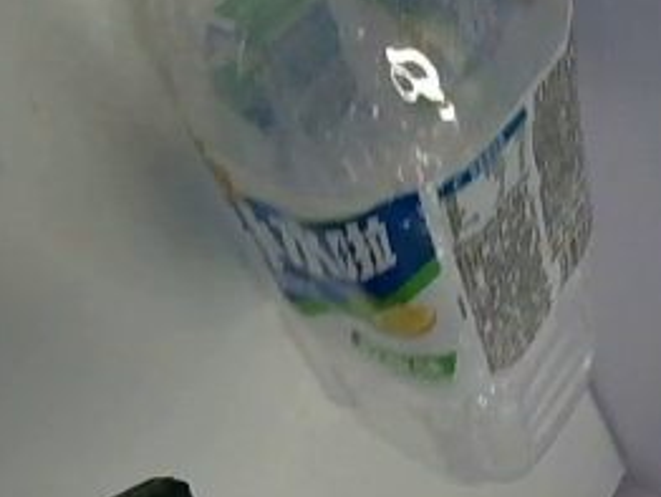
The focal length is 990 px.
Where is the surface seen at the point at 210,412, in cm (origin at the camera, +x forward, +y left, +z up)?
(23.4, 2.7, -3.8)

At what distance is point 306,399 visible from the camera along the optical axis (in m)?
0.268

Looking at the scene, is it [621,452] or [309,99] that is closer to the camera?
[309,99]

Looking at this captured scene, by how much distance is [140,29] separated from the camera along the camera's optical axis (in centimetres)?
17.5

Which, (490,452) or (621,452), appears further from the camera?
(621,452)

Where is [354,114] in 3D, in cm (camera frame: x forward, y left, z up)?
(15.3, -0.4, 2.0)

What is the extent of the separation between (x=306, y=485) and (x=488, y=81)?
0.161 metres

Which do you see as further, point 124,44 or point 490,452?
point 490,452

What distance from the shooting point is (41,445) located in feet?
0.635

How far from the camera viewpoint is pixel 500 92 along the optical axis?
16.0 cm

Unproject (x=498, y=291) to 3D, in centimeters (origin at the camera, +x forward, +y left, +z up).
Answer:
(18.2, -3.1, -0.8)

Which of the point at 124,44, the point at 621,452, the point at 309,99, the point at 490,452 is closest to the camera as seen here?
the point at 309,99

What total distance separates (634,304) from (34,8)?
0.250 metres

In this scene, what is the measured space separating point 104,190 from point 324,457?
13.0 centimetres

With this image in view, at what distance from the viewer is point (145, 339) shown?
8.15 inches

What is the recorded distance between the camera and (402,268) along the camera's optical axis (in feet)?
0.546

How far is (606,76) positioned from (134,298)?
0.113m

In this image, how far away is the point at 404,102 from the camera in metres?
0.154

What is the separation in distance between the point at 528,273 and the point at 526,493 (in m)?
0.324

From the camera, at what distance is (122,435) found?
0.212m

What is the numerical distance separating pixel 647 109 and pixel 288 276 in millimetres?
96

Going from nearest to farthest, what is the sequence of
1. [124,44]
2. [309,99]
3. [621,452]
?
[309,99] < [124,44] < [621,452]

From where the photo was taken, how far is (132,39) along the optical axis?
177mm
